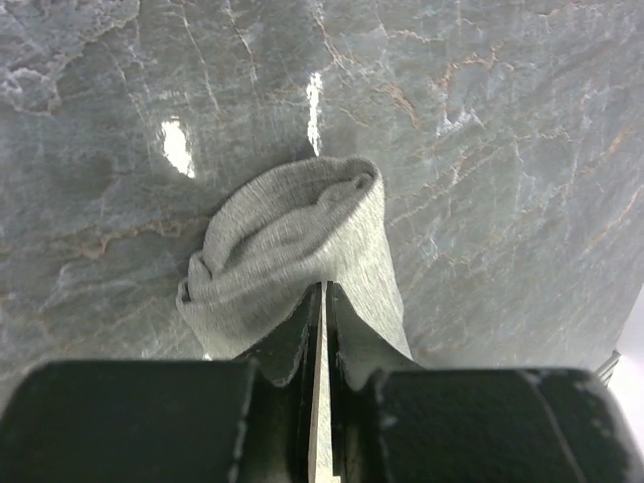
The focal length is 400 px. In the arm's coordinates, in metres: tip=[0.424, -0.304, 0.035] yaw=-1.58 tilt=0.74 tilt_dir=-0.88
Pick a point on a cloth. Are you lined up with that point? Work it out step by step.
Cloth: pixel (305, 225)
Where the gripper would land if it went straight down: (293, 269)
Offset right in the picture ≈ -0.003 m
Offset up in the picture ≈ 0.027 m
Picture right, in the arm's axes = (cos(yaw), sin(yaw)) = (cos(-1.58), sin(-1.58)) = (-0.009, -1.000)
Picture up, in the arm's axes = (-sin(yaw), cos(yaw)) = (1.000, -0.009)
Move = offset right · picture right + offset up · picture up = -0.003 · (-0.009, -1.000) + 0.027 · (1.000, -0.009) = (0.027, 0.003) m
Goal = tip + move = (0.424, -0.304) + (0.027, 0.003) = (0.451, -0.301) m
Length of the move = √(0.027² + 0.003²) = 0.027 m
Lined up (within 0.02 m)? 0.027 ≥ 0.02, so no
